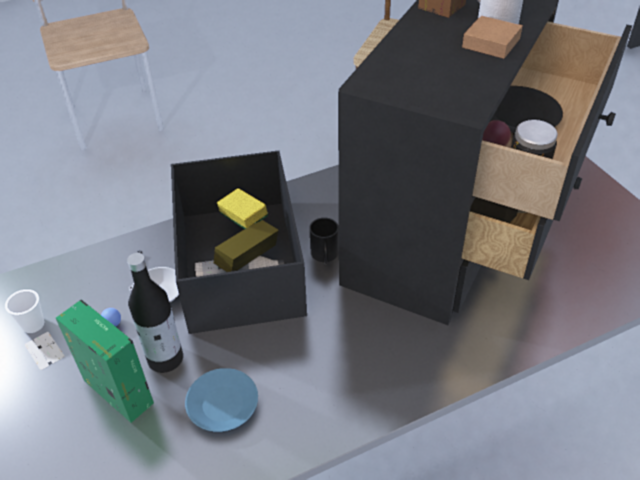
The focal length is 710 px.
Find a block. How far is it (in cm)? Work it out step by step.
Pixel: (245, 246)
Opposite edges: (238, 234), (254, 259)
Size in pixels = √((254 − 238)² + (259 − 234)²) = 30 px
Actual size ≈ 6.6 cm
Depth = focal length × actual size / size in pixels = 710 × 6.6 / 30 = 156.2 cm
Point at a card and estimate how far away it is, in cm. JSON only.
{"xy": [44, 350], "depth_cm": 149.9}
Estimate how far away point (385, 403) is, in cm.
139.0
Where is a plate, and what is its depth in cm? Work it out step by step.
Pixel: (221, 399)
Opposite edges: (185, 399), (257, 399)
Size in pixels = 257 − 185 = 72 px
Actual size ≈ 14.2 cm
Depth = focal length × actual size / size in pixels = 710 × 14.2 / 72 = 140.0 cm
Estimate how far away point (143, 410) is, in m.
1.38
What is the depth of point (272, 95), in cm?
367.5
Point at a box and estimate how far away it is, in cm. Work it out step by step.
Pixel: (492, 36)
Opposite edges: (467, 30), (516, 42)
Size in pixels = √((516 − 467)² + (42 − 30)²) = 50 px
Actual size ≈ 9.3 cm
Depth = focal length × actual size / size in pixels = 710 × 9.3 / 50 = 132.1 cm
